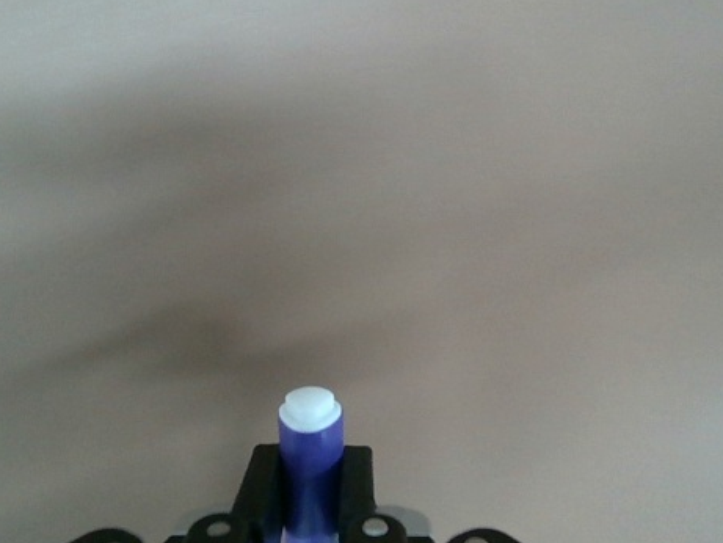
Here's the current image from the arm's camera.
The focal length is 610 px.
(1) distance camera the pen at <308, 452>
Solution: 14.6 cm.
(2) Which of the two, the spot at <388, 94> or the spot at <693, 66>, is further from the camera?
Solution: The spot at <693, 66>.
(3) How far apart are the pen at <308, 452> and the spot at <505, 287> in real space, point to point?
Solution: 15.4 cm.
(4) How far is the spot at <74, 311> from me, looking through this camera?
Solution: 22.2 cm.
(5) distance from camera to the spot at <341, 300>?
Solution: 25.3 cm.
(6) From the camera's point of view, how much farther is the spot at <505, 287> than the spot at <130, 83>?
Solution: 7.3 cm.
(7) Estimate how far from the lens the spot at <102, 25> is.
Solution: 19.4 cm.
